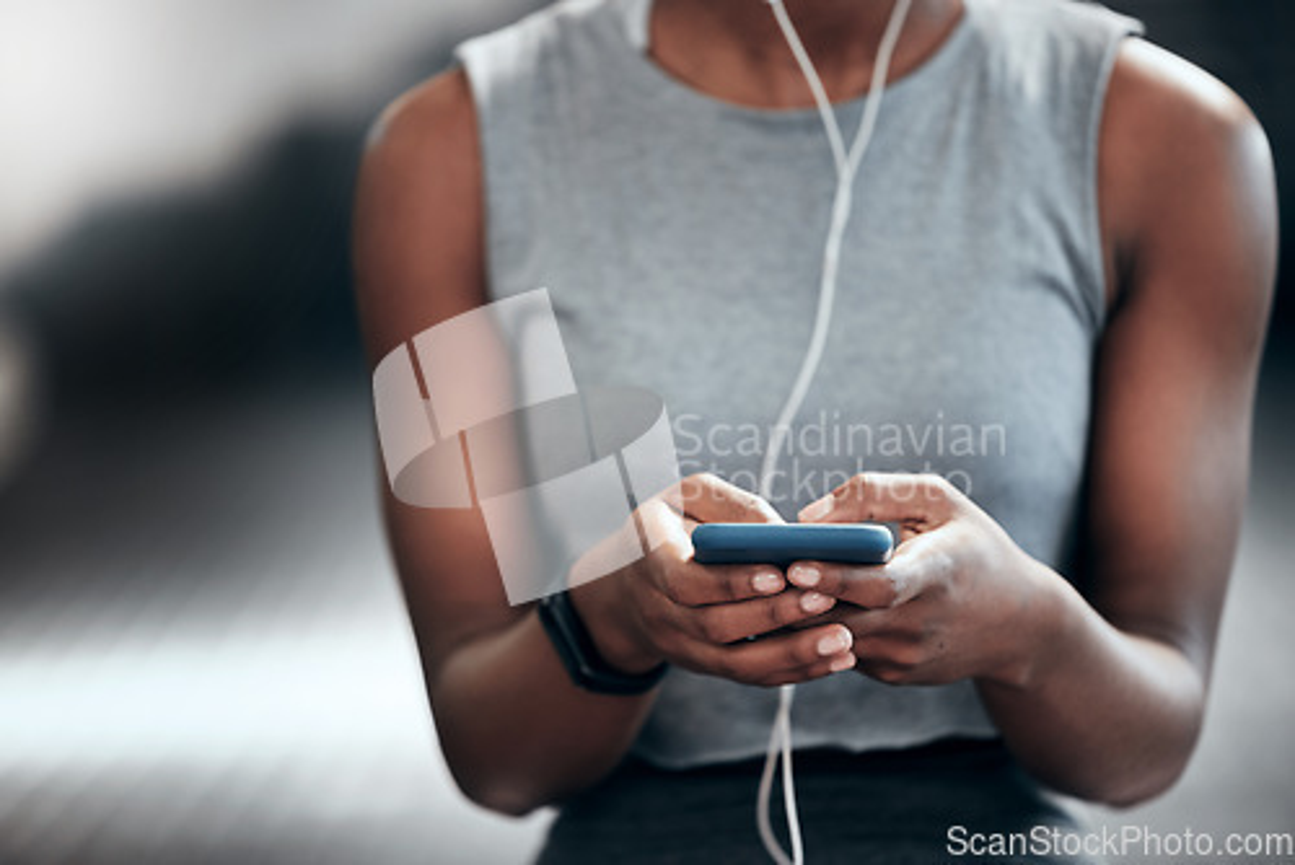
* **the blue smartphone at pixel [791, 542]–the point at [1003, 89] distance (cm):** 33.5
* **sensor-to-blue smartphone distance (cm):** 80.2
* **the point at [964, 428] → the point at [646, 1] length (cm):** 26.3
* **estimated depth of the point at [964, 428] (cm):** 99.7
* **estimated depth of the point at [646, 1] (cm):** 108.1
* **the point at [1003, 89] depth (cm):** 104.7
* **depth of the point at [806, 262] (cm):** 103.8
